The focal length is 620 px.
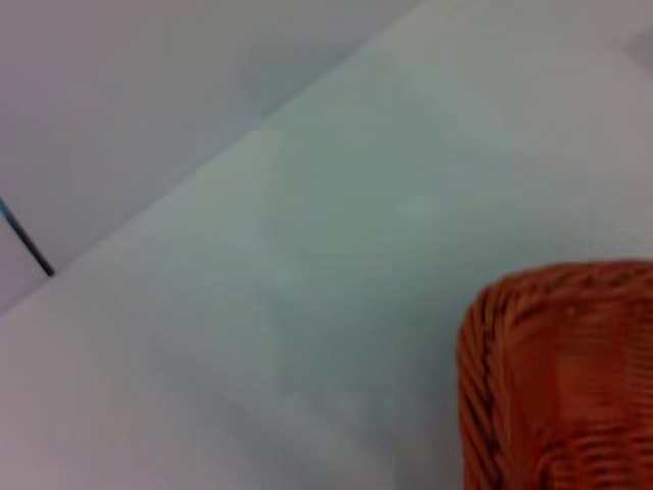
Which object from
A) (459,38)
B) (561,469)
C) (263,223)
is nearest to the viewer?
(561,469)

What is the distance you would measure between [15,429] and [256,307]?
0.123 meters

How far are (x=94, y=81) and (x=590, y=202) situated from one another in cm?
26.3

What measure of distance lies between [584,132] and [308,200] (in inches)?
6.76

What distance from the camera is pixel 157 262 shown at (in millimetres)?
341

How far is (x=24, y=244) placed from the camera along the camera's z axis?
31.2 cm

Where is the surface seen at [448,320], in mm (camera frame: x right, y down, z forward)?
(63, 36, 306)

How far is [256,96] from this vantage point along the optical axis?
0.383 m

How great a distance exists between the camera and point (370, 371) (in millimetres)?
293

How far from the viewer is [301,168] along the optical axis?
0.376 meters

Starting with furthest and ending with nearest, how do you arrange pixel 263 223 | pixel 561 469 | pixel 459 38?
pixel 459 38 → pixel 263 223 → pixel 561 469

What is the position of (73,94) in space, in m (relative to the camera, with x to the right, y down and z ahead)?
(-0.111, -0.069, 0.283)

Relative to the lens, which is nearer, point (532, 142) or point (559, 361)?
point (559, 361)

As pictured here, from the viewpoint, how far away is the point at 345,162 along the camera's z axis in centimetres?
37.7

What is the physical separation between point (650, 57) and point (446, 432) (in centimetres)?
29.9

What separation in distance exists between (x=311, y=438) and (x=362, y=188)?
15.1cm

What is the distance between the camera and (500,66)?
42.0cm

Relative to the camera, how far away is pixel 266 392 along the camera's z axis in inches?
11.41

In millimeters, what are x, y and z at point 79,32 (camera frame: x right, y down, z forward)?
(-103, -92, 268)

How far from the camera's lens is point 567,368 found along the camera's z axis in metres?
0.280

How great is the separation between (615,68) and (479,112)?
9.9 cm

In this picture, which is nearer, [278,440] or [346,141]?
[278,440]
